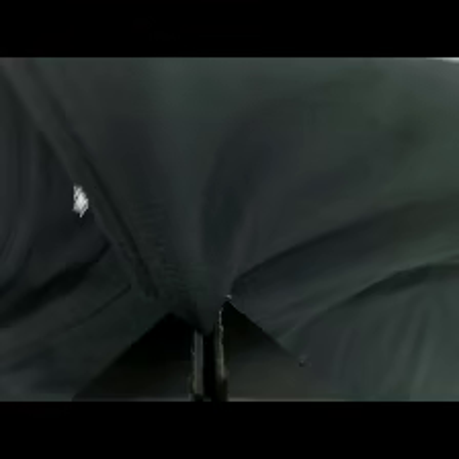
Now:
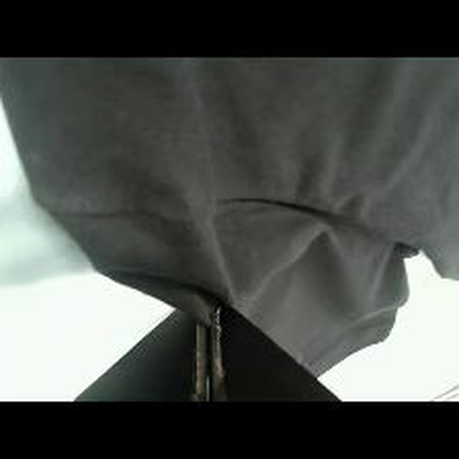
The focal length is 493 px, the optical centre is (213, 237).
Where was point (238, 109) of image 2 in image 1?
out of view
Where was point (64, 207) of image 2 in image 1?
out of view
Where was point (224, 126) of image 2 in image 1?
out of view
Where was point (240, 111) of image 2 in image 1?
out of view
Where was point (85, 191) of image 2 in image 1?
out of view
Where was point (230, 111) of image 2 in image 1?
out of view
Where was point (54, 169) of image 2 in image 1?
out of view
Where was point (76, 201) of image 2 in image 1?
out of view
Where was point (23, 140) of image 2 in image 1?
out of view
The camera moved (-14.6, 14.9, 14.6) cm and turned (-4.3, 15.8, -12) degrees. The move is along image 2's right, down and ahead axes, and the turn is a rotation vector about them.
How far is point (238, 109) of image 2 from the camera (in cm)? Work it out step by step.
Match in image 1: out of view, so can't triangulate
Estimated depth ≈ 16.1 cm
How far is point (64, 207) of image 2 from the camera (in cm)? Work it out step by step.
Match in image 1: out of view, so can't triangulate
Estimated depth ≈ 13.9 cm
